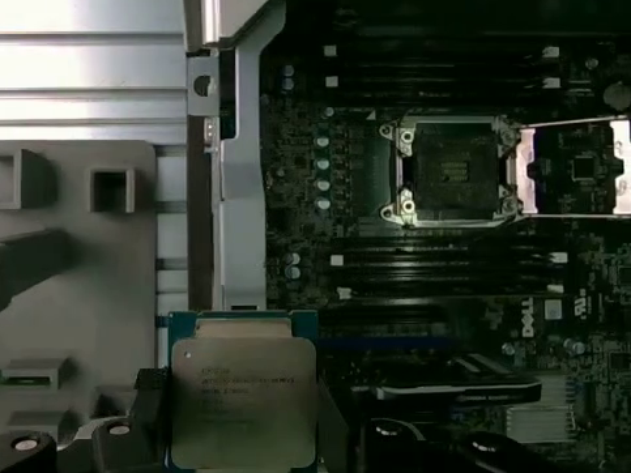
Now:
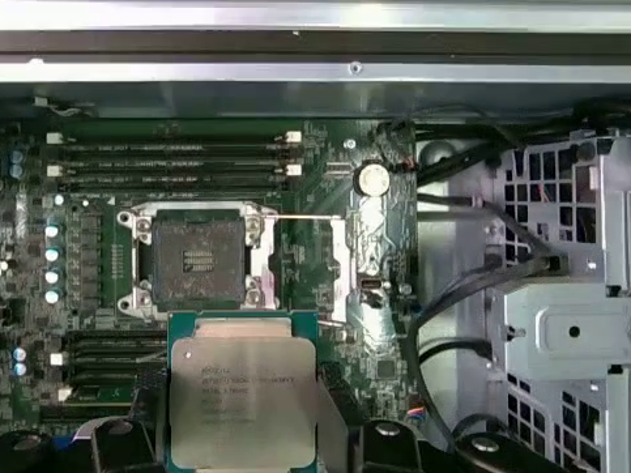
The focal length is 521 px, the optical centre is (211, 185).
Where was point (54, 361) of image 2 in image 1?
[332, 262]
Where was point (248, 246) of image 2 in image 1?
[502, 158]
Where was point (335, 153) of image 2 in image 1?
[577, 72]
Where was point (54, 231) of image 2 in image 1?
[325, 142]
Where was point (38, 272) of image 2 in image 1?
[304, 182]
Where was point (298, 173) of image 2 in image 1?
[557, 85]
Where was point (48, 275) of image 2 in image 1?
[320, 183]
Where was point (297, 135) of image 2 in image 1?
[556, 50]
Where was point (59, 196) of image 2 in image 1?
[329, 108]
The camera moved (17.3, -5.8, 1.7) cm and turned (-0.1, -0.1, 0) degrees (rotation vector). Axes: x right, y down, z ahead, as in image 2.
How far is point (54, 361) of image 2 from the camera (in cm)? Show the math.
Match in image 1: (332, 262)
Lens distortion: small
With the camera's turn undone = (332, 262) rotated by (0.1, 0.1, 0) degrees = (333, 261)
Disparity in x = 333 - 54 = 279 px
Pixels from centre = 333 - 211 = 122 px
Depth = (focal length · move right - pixels from centre · move ahead) / disparity = (521 · 17.3 - 122 · 1.7) / 279 = (9013.3 - 207.4) / 279 = 8805.9 / 279 = 31.6 cm
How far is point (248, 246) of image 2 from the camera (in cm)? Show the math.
Match in image 1: (502, 158)
Lens distortion: small
With the camera's turn undone = (502, 158) rotated by (0.1, 0.1, 0) degrees = (503, 157)
Disparity in x = 503 - 248 = 255 px
Pixels from centre = 503 - 211 = 292 px
Depth = (focal length · move right - pixels from centre · move ahead) / disparity = (521 · 17.3 - 292 · 1.7) / 255 = (9013.3 - 496.4) / 255 = 8516.9 / 255 = 33.4 cm
